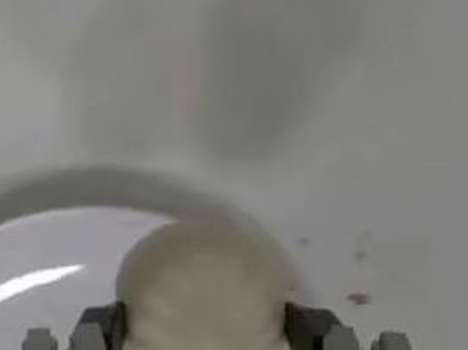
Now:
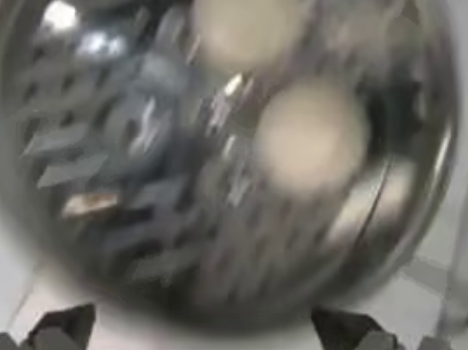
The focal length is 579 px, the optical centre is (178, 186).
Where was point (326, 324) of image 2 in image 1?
on the gripper
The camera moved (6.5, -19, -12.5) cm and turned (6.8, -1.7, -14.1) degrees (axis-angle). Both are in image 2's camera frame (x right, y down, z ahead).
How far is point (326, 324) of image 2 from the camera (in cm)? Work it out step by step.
Same point in image 1: it moves with the camera, so can't triangulate
Depth ≈ 20.7 cm
